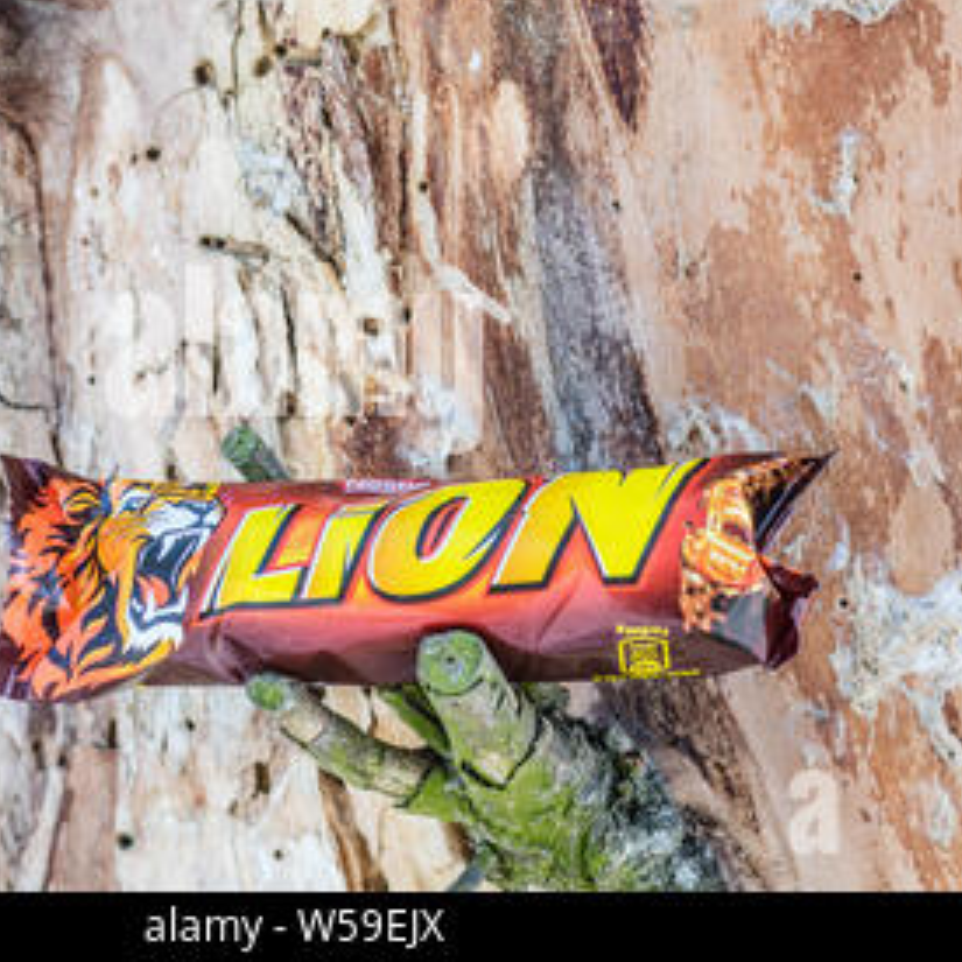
Is the surface at (54,64) nearer the camera than the surface at (946,232), or is it the reverse?
Answer: The surface at (946,232)
I want to know how far the chocolate bar wrapper located at (393,575) is from the surface at (760,141). No need to be exact.
Answer: ~102 millimeters
I want to know how far the chocolate bar wrapper located at (393,575) is from the camera. No need to be exact.
Answer: ~447 millimeters
distance from camera to the surface at (760,141)? No need to be exact.
Answer: ~461 millimeters
